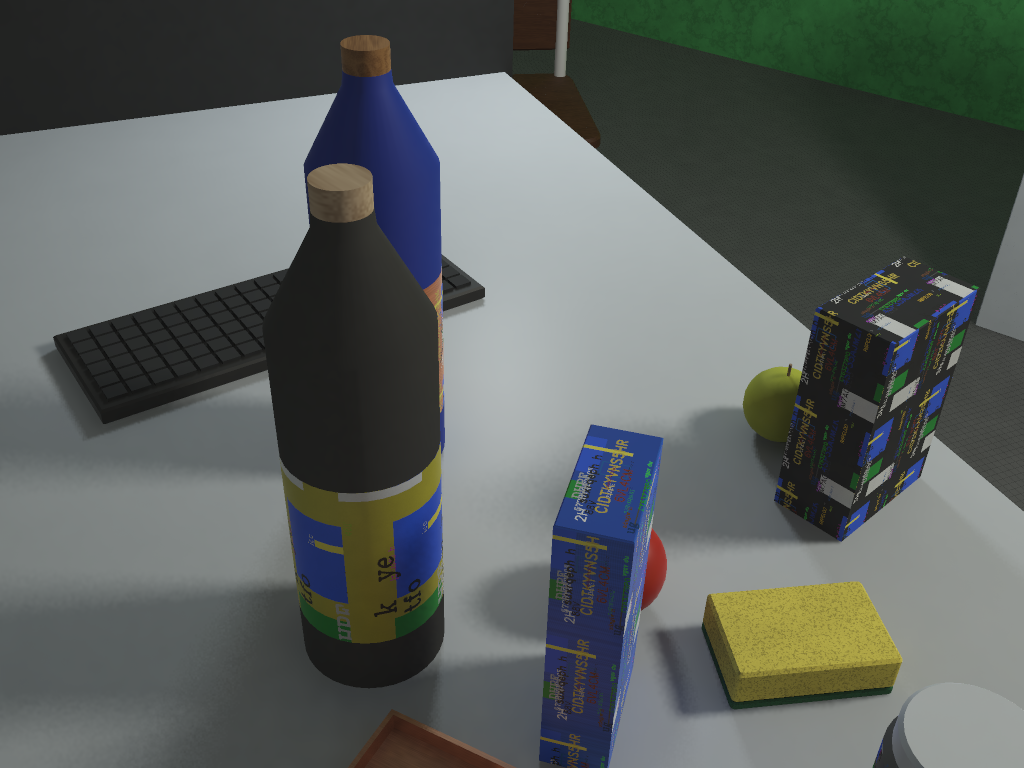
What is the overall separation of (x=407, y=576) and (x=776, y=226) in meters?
2.592

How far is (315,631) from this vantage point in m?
0.632

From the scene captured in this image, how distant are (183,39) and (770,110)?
9.103 ft

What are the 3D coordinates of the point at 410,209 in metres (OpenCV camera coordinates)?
(-0.064, -0.110, 0.681)

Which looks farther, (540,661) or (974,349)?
(974,349)

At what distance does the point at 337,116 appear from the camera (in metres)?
0.664

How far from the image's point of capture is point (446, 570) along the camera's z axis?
2.379 feet

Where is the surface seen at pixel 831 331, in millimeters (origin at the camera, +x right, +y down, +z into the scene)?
(205, -34, 690)

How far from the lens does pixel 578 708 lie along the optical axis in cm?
57.0

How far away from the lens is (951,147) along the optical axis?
3488mm

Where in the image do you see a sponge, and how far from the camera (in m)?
[799,645], 0.638 m

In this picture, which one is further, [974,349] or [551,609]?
[974,349]

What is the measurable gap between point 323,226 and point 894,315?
1.253ft

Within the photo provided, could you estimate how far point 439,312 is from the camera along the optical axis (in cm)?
75.3

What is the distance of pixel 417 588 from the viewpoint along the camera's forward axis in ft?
2.013

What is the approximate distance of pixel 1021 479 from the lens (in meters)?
2.138

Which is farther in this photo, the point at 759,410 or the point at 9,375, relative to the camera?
the point at 9,375

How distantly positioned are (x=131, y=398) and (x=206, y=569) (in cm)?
19.7
